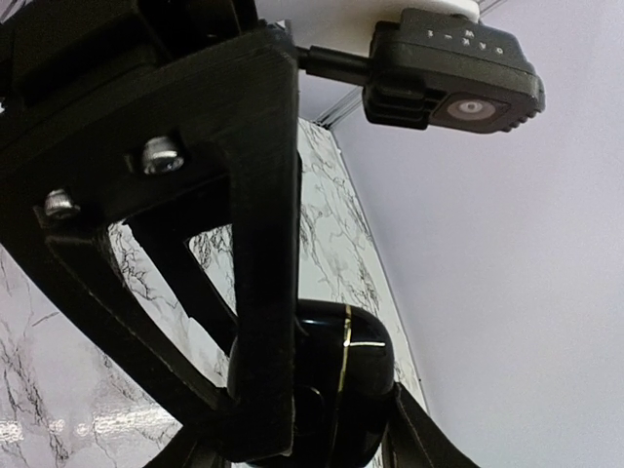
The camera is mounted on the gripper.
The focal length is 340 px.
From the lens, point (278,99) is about 48 mm away.
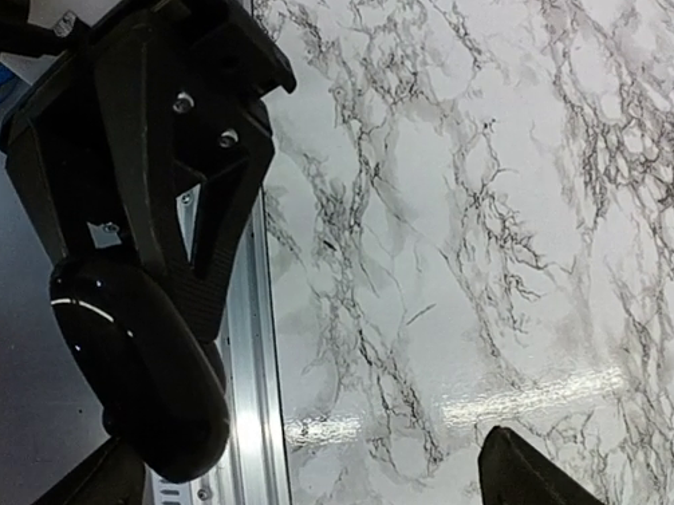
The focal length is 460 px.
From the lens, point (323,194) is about 411 mm away.
